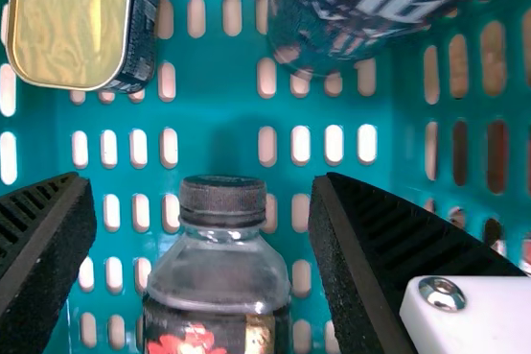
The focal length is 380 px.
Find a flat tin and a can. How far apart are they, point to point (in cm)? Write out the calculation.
Flat tin: pixel (79, 6), depth ≈ 16.4 cm
Can: pixel (342, 11), depth ≈ 9.2 cm
Offset across the image ≈ 9.8 cm
Depth offset = 16.4 - 9.2 = 7.2 cm
Distance = √(offset across the image² + depth offset²) = √(9.8² + 7.2²) = 12.2 cm
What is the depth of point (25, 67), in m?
0.168
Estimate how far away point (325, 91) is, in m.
0.207
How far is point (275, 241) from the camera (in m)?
0.215
